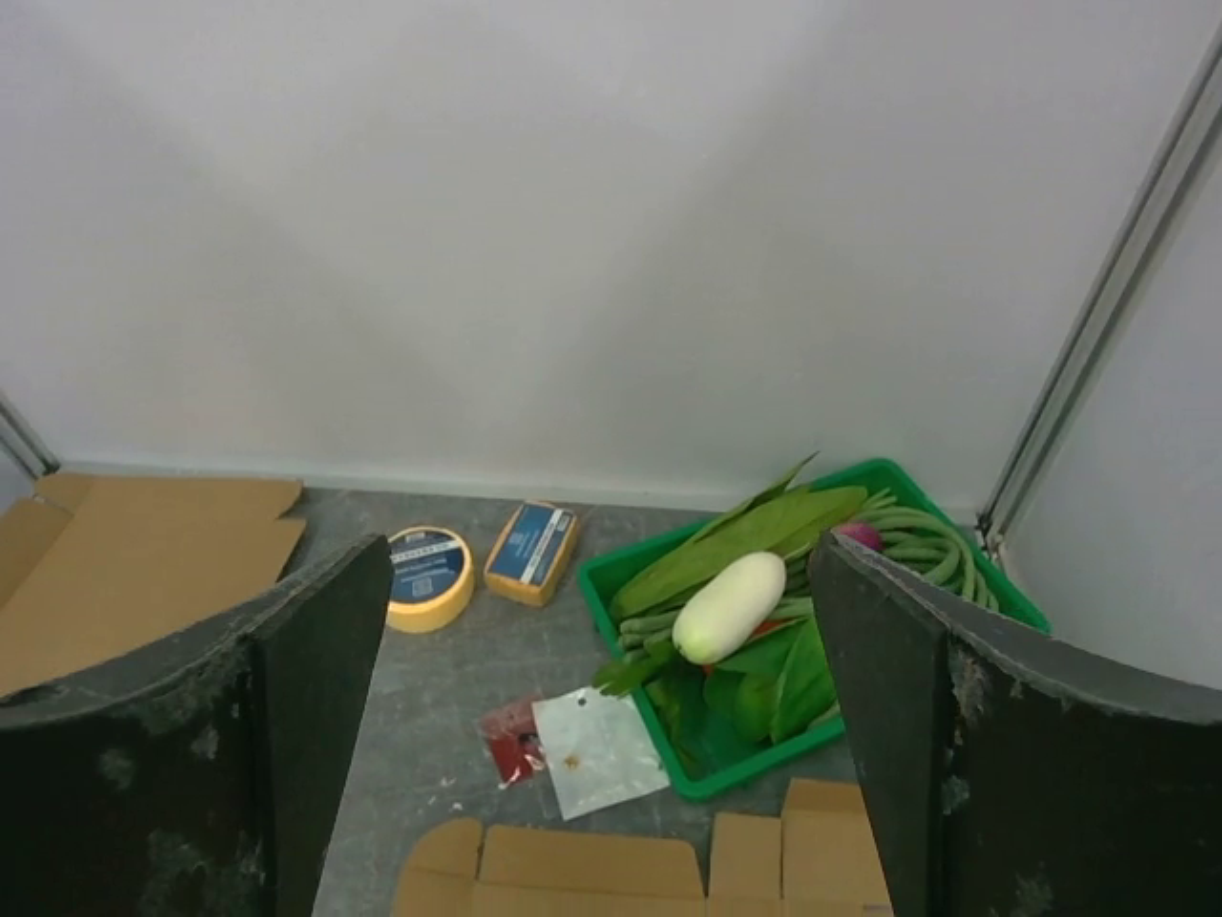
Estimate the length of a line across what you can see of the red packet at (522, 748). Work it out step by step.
Physical size ≈ 6.6 cm
Opposite edges: (508, 706), (532, 774)
Apparent size = √((532 − 508)² + (774 − 706)²) = 72 px
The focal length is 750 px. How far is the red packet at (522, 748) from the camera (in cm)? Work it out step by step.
Distance from the camera = focal length × physical size / apparent size = 750 × 6.6 / 72 = 68.8 cm
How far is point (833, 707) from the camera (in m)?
0.63
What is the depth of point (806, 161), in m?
0.61
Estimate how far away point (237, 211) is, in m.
0.69
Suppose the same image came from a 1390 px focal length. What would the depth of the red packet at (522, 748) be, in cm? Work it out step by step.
Distance from the camera = focal length × physical size / apparent size = 1390 × 6.6 / 72 = 127.4 cm
